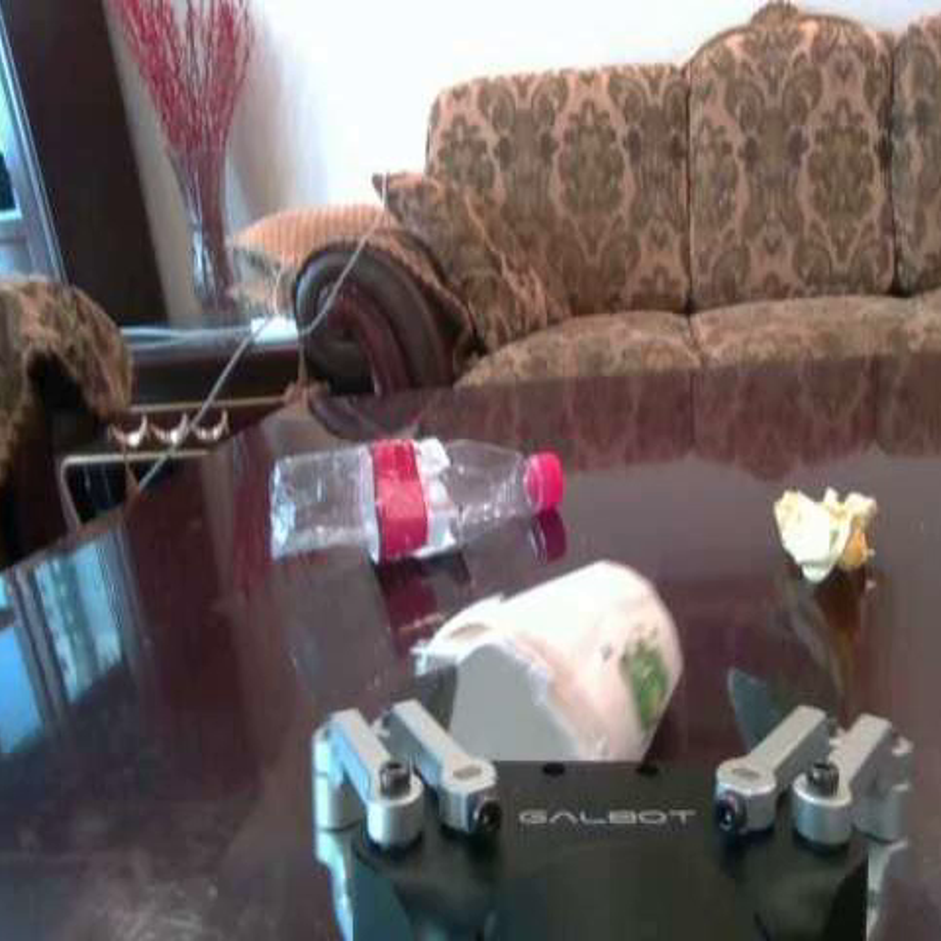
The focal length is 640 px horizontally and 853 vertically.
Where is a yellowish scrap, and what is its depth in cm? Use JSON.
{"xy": [822, 528], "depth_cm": 33.9}
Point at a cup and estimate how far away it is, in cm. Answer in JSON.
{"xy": [559, 655], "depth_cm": 19.2}
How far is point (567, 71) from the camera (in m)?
1.766
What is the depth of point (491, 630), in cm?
19.5
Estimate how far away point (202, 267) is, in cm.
209.2
